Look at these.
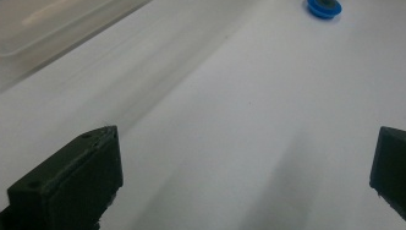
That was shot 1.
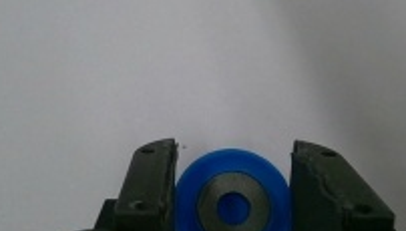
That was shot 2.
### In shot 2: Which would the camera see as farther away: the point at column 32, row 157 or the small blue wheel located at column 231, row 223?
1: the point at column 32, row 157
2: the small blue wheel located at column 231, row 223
1: the point at column 32, row 157

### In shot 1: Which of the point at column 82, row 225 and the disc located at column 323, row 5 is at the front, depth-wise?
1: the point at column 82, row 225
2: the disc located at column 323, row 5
1: the point at column 82, row 225

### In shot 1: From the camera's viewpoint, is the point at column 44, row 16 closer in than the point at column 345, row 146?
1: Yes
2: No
2: No

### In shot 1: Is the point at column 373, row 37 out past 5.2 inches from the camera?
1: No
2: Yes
2: Yes

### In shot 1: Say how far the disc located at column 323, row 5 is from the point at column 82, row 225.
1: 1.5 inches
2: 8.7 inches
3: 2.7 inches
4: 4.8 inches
2: 8.7 inches

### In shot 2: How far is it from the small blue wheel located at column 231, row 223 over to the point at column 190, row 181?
0.5 inches

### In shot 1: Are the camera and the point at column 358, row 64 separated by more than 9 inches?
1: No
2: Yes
1: No

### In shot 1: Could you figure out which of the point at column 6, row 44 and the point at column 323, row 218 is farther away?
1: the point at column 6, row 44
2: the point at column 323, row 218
1: the point at column 6, row 44

